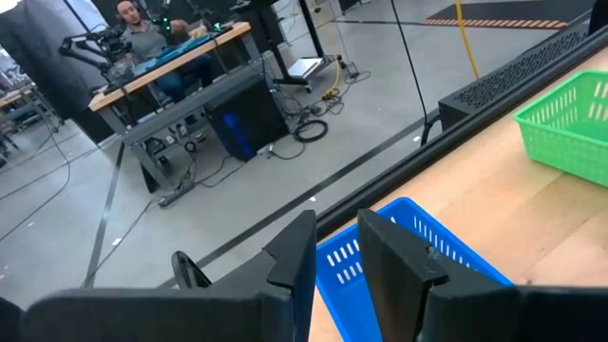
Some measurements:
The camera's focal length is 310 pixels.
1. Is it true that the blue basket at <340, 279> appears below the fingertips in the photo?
yes
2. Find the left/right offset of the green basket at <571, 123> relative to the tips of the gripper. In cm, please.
right by 29.3 centimeters
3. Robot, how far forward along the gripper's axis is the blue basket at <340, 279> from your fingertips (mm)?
~149 millimeters
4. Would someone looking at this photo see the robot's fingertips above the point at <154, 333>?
yes
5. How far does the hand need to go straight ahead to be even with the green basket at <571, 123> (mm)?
~254 millimeters
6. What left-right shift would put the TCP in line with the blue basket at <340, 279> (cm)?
right by 2.2 centimeters
